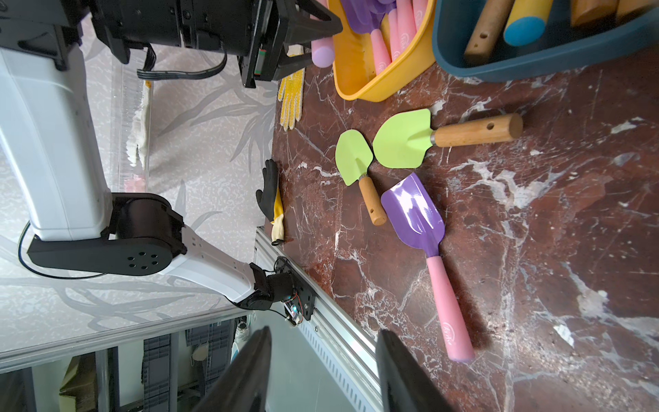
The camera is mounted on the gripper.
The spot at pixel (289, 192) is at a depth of 0.64 m.
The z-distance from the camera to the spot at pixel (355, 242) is 0.42 m.
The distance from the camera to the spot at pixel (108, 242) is 0.26 m.
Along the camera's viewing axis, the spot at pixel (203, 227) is 0.76 m out.
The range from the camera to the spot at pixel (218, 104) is 0.70 m.
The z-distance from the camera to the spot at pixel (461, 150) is 0.27 m.
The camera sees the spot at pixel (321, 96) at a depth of 0.51 m.
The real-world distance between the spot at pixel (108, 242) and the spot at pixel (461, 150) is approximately 0.42 m.
